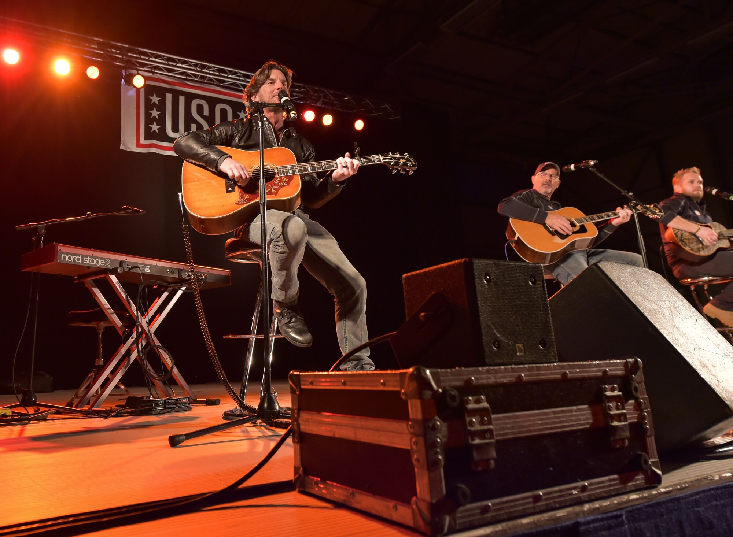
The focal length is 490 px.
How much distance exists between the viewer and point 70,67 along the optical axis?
5.21 meters

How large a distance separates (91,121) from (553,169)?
5.06 meters

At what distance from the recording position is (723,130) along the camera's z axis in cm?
860

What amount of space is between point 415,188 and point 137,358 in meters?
4.92

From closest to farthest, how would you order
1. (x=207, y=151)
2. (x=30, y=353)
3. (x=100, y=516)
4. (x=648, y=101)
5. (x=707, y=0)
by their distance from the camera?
1. (x=100, y=516)
2. (x=207, y=151)
3. (x=30, y=353)
4. (x=707, y=0)
5. (x=648, y=101)

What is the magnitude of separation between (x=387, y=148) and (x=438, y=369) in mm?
7107

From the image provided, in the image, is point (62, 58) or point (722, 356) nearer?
point (722, 356)

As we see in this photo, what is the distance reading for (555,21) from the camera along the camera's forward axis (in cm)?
624

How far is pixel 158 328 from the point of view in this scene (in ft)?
18.7

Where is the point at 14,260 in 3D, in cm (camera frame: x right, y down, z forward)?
(-371, -9, 514)

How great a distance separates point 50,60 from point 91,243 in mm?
1960

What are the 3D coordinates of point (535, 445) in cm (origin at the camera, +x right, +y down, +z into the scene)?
(33, 35, 95)

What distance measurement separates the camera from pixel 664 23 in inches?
279

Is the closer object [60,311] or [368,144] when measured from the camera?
[60,311]

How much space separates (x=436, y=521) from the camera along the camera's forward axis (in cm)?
81

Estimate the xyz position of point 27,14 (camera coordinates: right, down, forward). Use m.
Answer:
(-3.76, -2.82, 5.39)

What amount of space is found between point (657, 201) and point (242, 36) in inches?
322

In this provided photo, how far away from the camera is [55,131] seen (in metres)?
5.42

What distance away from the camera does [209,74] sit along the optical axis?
585 cm

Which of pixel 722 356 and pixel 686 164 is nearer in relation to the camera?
pixel 722 356

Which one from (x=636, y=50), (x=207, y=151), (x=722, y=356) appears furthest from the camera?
(x=636, y=50)

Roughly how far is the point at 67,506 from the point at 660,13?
8348 mm

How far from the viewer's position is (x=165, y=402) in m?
3.16
